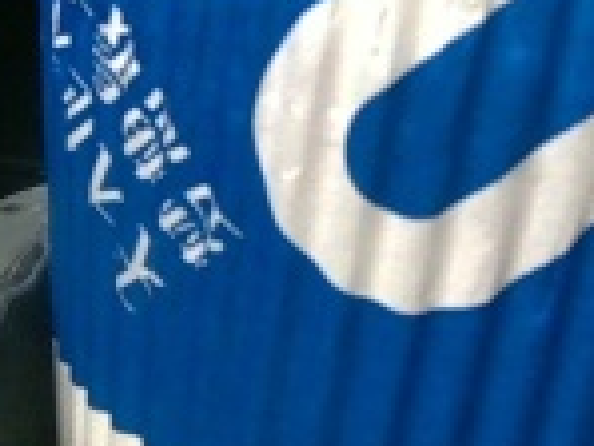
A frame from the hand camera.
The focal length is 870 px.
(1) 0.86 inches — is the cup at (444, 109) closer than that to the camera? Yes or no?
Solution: no
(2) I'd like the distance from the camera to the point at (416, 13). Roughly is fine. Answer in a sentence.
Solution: The point at (416, 13) sits about 2 inches away.
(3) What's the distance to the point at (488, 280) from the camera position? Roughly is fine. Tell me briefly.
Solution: Around 2 inches.
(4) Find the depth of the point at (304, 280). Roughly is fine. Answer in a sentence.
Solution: It's about 2 inches away.
